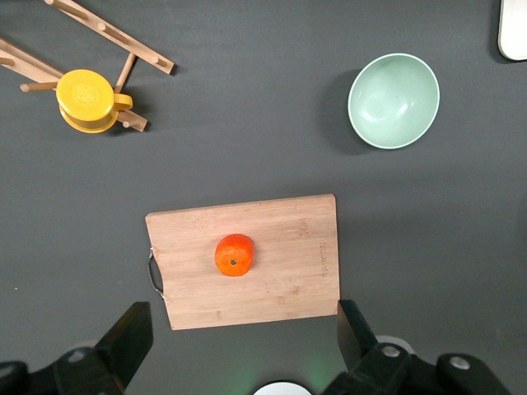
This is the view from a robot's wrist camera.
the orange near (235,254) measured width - 6.6 centimeters.
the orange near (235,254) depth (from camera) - 51.7 centimeters.
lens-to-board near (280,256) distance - 57.7 centimeters.
